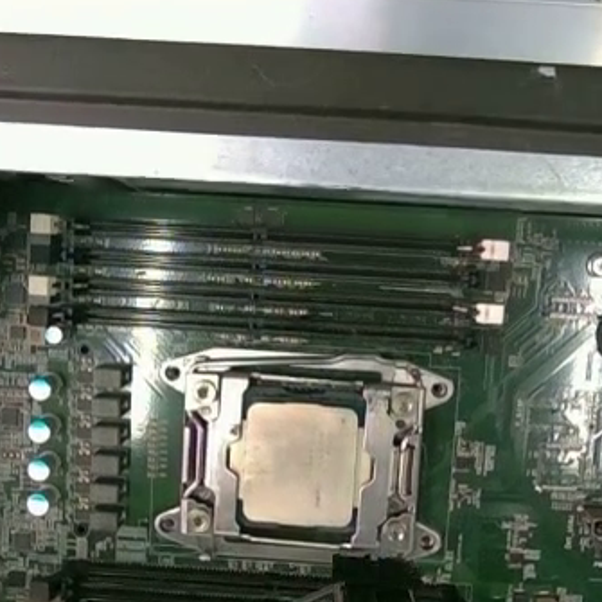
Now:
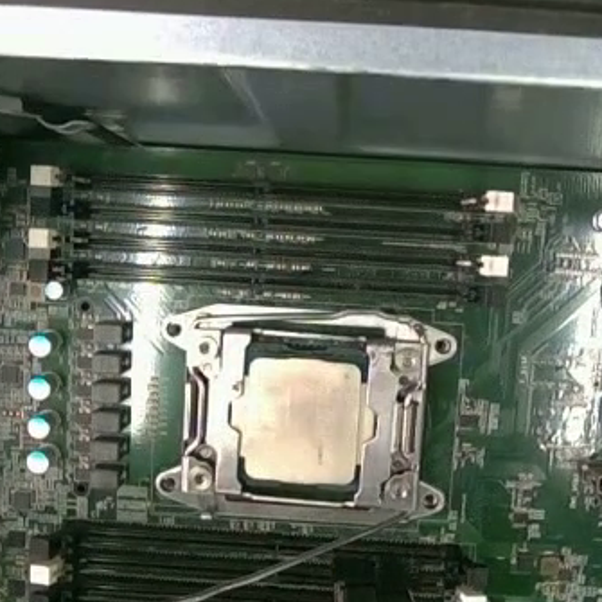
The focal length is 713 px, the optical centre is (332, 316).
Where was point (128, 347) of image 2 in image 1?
[127, 390]
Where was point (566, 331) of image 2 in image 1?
[562, 374]
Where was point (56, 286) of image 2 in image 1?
[56, 331]
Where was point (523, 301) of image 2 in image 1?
[519, 344]
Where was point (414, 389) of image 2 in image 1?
[410, 432]
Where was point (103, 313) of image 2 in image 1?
[102, 357]
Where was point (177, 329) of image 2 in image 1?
[175, 373]
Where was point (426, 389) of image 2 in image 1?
[423, 432]
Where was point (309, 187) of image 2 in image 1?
[307, 233]
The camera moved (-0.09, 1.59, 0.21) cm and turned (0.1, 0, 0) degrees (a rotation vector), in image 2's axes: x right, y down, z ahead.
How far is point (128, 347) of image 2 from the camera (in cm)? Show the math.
Same point in image 1: (127, 390)
Lens distortion: small
Corrected for the turn = (127, 390) rotated by (-0.1, 0, 0) degrees = (127, 391)
Parallax in y = 391 - 347 = 44 px
Pixels from centre = 391 - 316 = 75 px
Depth = (focal length * move down - pixels from centre * move ahead) / parallax = (713 * 1.59 - 75 * 0.21) / 44 = (1133.67 - 15.75) / 44 = 1117.92 / 44 = 25.4 cm
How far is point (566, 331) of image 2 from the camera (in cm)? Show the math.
Same point in image 1: (562, 374)
Lens distortion: small
Corrected for the turn = (562, 374) rotated by (-0.1, 0, 0) degrees = (562, 375)
Parallax in y = 375 - 331 = 44 px
Pixels from centre = 375 - 316 = 59 px
Depth = (focal length * move down - pixels from centre * move ahead) / parallax = (713 * 1.59 - 59 * 0.21) / 44 = (1133.67 - 12.39) / 44 = 1121.28 / 44 = 25.5 cm
